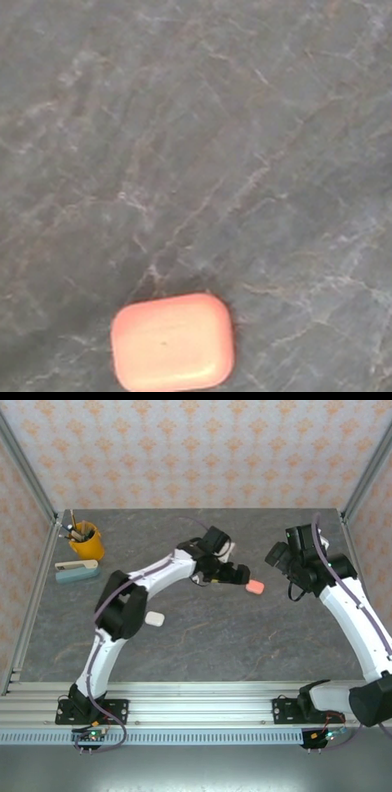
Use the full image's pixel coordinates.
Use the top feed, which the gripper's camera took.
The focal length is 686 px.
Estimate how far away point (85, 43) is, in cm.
38.8
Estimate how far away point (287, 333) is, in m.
0.33
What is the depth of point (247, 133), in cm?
34.7
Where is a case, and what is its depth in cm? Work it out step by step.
Location: (172, 345)
Edge pixels: (110, 352), (234, 336)
Size in the image = √((234 - 110)² + (352 - 336)²) = 125 px
True size ≈ 6.1 cm
Distance = focal length · true size / size in the image = 686 · 6.1 / 125 = 33.5 cm
